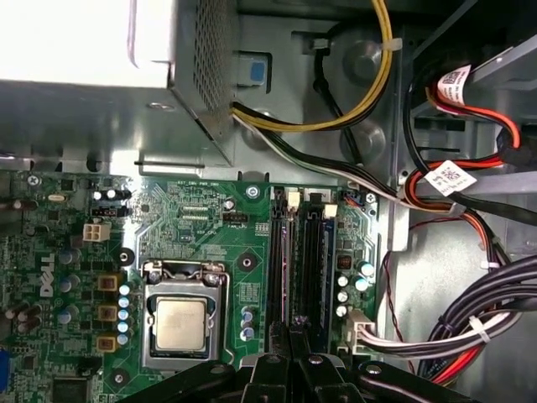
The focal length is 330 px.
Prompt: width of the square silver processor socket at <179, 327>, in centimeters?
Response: 3.0 cm.

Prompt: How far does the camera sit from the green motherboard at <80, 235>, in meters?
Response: 0.198 m.

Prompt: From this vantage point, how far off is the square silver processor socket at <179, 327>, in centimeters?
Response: 19.8 cm.

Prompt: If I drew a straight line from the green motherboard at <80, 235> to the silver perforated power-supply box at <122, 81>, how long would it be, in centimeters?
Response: 16.6 cm.

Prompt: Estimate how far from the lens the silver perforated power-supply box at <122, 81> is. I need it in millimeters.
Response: 62 mm.

